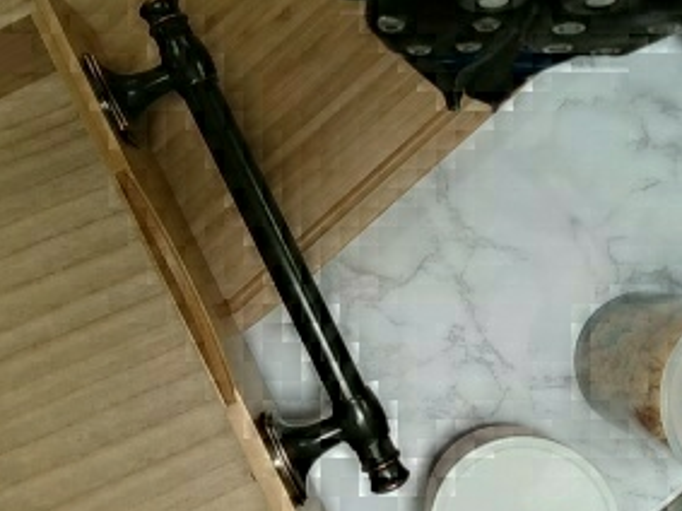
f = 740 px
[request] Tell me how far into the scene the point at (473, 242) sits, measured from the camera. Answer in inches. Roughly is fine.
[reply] Around 20 inches
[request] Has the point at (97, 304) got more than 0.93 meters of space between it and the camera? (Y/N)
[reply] N
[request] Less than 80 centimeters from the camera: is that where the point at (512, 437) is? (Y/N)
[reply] Y
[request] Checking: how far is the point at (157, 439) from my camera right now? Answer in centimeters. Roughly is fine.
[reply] Around 48 centimeters
